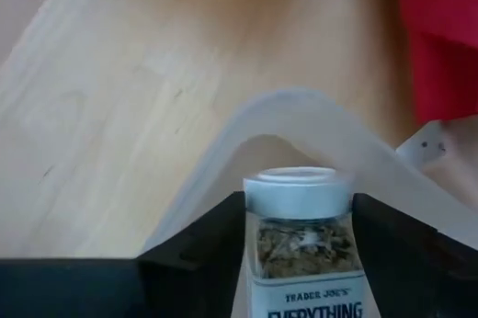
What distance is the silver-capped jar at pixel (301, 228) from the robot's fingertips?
15 millimeters.

